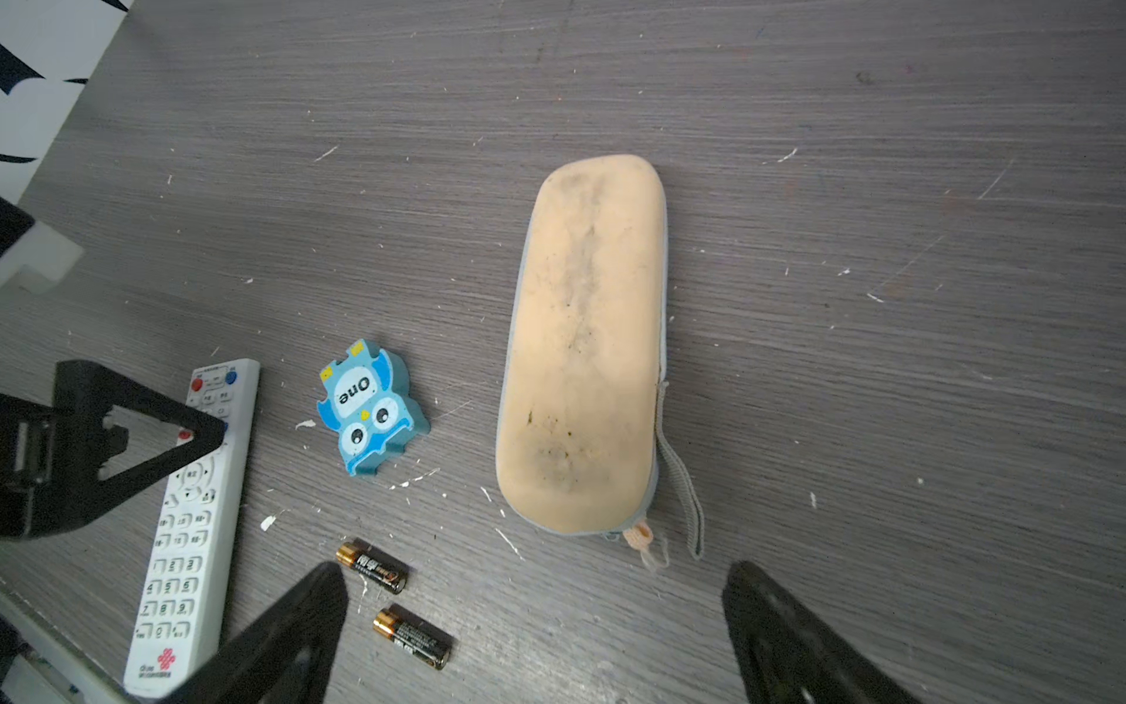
> Horizontal direction for moving the remote control near x=173, y=646 to the blue owl block near x=369, y=409? (left/right)
Right
> Would the blue owl block near x=369, y=409 be too wide to fit between fingers spread 3 centimetres apart? Reply YES or NO.
YES
> With respect to the picture, does the remote control near x=173, y=646 head down or up to reach the blue owl block near x=369, y=409?
Up
